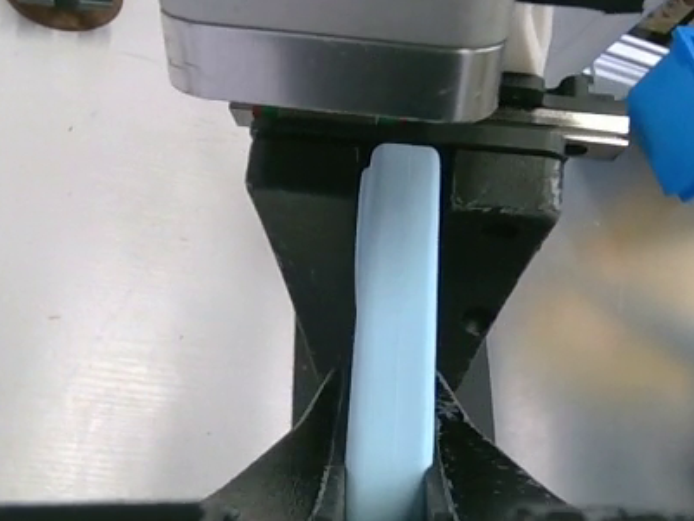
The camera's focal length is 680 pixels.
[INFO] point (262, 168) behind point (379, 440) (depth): 45 mm
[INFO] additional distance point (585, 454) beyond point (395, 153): 447 mm
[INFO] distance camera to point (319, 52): 88 mm
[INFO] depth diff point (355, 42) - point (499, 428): -461 mm
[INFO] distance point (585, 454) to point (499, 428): 87 mm
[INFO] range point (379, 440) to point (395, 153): 49 mm
